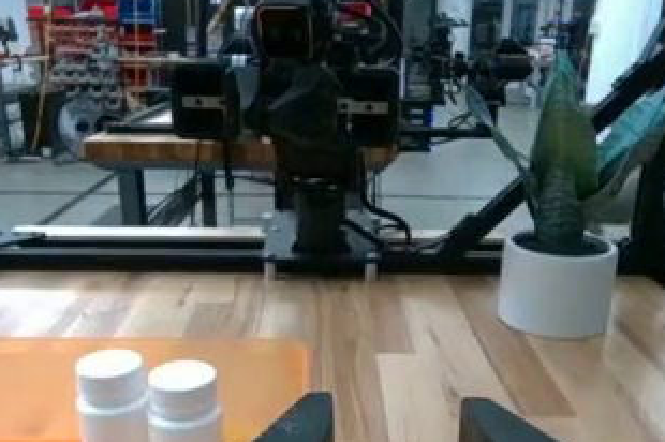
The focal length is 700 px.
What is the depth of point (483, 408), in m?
0.10
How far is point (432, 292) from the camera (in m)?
0.71
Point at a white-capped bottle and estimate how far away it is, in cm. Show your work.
Location: (187, 413)
Endpoints: (151, 431), (222, 431)
Apparent span = 222 - 151 = 71 px
Actual span ≈ 3.7 cm
Distance from the camera = focal length · actual span / apparent span = 700 · 3.7 / 71 = 36.5 cm
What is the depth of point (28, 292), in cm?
69.8
